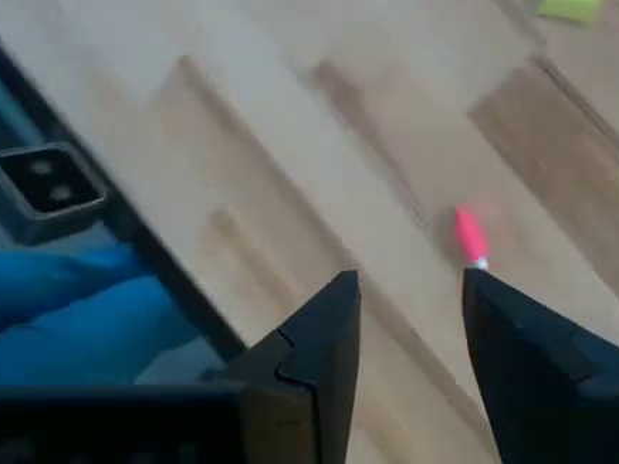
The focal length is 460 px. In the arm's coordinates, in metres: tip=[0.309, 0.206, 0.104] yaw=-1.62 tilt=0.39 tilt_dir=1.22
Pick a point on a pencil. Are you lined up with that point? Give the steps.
Pencil: at (472, 239)
Spot straight below the gripper: (487, 198)
Gap right in the picture ≈ -0.005 m
Gap up in the picture ≈ -0.019 m
Picture right, in the arm's axes = (cos(yaw), sin(yaw)) = (cos(-1.62), sin(-1.62)) = (-0.049, -0.999)
Picture up, in the arm's axes = (-sin(yaw), cos(yaw)) = (0.999, -0.049)
Move = gap right × picture right + gap up × picture up = -0.005 × (-0.049, -0.999) + (-0.019) × (0.999, -0.049) = (-0.019, 0.006) m
New position = tip + move = (0.309, 0.206) + (-0.019, 0.006) = (0.290, 0.212) m
Length of the move = √((-0.019)² + 0.006²) = 0.01992 m
Lined up (within 0.02 m)? 0.01992 < 0.02, so yes
